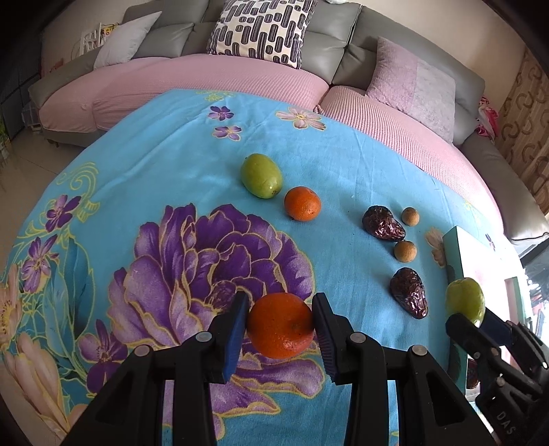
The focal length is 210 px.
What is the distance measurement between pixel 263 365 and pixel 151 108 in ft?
1.286

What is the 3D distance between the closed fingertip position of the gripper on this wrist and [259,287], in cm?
2.7

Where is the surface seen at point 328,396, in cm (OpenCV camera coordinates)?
(3.7, 11.2, 12.1)

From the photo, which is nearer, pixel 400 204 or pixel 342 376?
pixel 342 376

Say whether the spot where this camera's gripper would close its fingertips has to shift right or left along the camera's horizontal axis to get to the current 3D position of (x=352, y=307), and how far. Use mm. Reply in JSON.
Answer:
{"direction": "right", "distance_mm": 61}

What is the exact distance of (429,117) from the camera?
0.516 meters

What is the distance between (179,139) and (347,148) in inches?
9.58

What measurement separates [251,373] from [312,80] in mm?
809

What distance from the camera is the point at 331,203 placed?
8.73 inches

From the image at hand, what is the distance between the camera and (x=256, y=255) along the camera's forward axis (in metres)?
0.167

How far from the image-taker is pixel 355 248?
0.196 m

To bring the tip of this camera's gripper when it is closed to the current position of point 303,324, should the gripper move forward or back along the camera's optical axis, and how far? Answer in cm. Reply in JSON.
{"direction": "back", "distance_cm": 3.1}

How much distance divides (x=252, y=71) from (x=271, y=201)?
1.673ft

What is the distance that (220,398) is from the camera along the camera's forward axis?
0.107 metres

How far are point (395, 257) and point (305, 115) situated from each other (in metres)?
0.280

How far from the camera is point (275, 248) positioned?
0.175 m

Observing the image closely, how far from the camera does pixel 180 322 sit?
0.418 ft

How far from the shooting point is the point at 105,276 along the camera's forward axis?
125mm

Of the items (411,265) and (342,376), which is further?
(411,265)

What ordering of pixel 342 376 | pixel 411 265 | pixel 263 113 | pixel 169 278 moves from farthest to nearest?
1. pixel 263 113
2. pixel 411 265
3. pixel 169 278
4. pixel 342 376

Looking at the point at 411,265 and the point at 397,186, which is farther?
the point at 397,186

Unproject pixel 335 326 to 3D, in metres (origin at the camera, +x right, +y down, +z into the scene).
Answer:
(0.024, 0.036, 0.082)

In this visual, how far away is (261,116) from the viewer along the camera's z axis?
28.9 cm

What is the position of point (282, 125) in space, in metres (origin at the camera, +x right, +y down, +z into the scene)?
(0.006, -0.180, 0.288)

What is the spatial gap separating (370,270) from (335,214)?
0.226 ft

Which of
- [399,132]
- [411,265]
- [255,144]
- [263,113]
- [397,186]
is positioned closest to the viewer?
[411,265]

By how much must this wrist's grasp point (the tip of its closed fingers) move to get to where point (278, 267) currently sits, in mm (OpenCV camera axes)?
(1, -15, 36)
